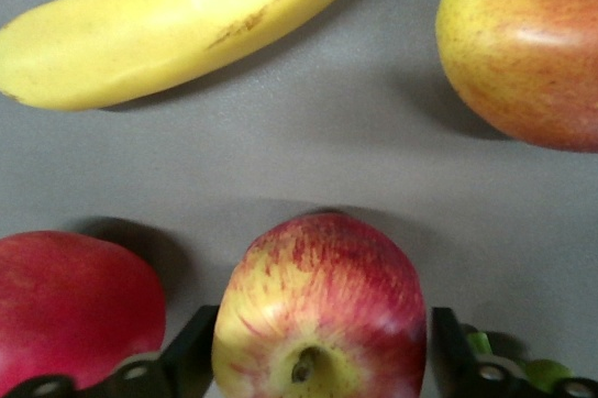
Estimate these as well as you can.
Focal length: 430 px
For the smooth pinkish-red fruit near (65, 309), give the up-or-down offset from the gripper's boresight in the wrist image. Measure in mm. No need to be exact.
=> up: 23
Which way, up or down in its own camera frame, should the end effector shift to point directly at the streaked red-and-yellow apple?
=> up
Let me know the depth of the streaked red-and-yellow apple. Measure in mm. No need to be exact. Just the number.
=> 118
Side offset from my fingertips to the smooth pinkish-red fruit near (65, 309) in mm? No need to be exact.
=> left: 80
In the image, to point at the elongated red-yellow fruit near (582, 41), up or down for the end effector?
=> up
Right or left: which way to slide the gripper toward the elongated red-yellow fruit near (582, 41)?
=> right
Left or right of the gripper: the yellow banana?
=> left
